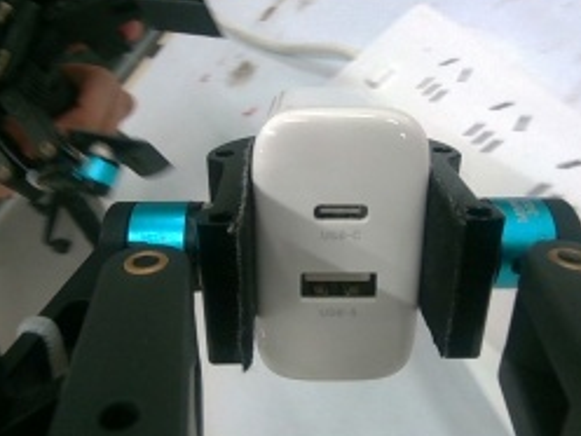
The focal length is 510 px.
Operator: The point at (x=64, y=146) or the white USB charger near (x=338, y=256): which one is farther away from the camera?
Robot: point at (x=64, y=146)
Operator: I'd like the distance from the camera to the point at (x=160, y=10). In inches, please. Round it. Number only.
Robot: 9
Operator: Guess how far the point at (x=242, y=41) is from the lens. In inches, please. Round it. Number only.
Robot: 18
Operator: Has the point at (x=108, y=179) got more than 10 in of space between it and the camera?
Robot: no
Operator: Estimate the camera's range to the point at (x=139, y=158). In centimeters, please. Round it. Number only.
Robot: 21
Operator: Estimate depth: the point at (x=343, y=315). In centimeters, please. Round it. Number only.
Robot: 10
